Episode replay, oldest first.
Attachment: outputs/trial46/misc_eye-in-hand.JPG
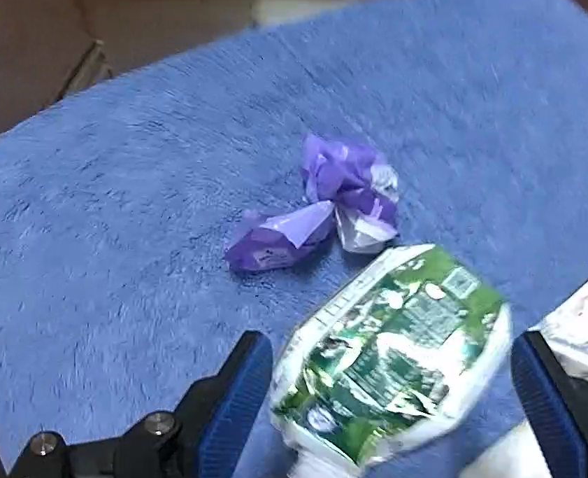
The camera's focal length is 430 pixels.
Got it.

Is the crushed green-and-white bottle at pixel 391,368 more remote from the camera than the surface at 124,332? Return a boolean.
false
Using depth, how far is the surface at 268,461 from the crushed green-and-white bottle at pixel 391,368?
~7.6 cm
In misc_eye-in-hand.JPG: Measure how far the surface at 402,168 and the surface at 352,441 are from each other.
~16.1 cm
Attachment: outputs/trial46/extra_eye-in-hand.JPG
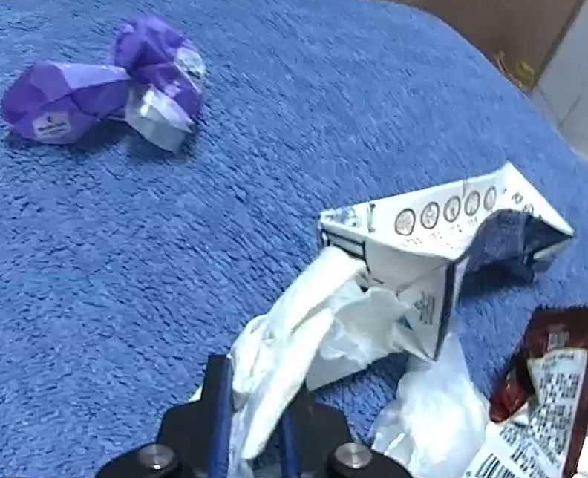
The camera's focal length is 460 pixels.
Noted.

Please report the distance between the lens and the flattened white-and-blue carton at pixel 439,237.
~16.7 cm
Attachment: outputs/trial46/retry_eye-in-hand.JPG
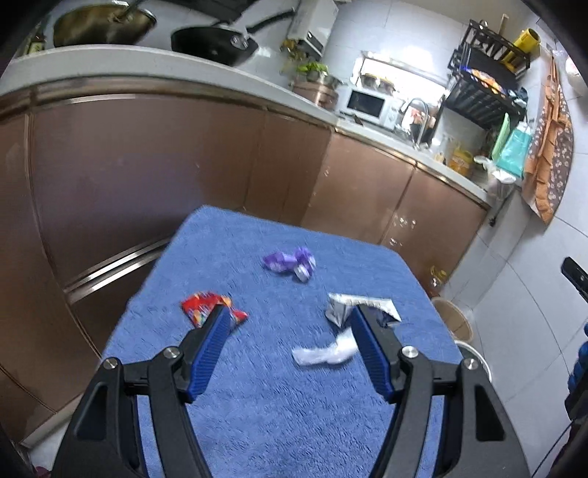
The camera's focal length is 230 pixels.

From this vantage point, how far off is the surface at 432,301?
~82.3 cm
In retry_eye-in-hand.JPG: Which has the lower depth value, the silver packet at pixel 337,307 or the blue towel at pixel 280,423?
the blue towel
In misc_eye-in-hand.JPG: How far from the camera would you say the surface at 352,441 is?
~15.6 cm
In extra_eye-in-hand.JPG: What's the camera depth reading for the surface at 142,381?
~13.2 cm
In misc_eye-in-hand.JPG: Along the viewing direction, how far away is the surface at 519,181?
~24.2 cm
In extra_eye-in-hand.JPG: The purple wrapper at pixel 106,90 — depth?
~16.9 cm
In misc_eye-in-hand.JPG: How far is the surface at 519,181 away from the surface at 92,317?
~27.0 cm
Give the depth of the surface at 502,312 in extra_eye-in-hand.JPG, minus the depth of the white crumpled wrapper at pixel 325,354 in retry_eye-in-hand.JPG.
-7.2 cm
